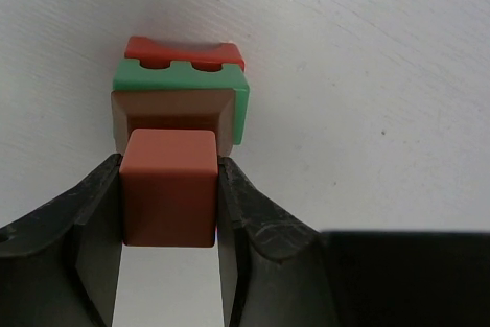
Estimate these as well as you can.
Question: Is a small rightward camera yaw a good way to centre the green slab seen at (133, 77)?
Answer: no

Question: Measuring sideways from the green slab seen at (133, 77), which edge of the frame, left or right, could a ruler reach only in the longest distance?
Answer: right

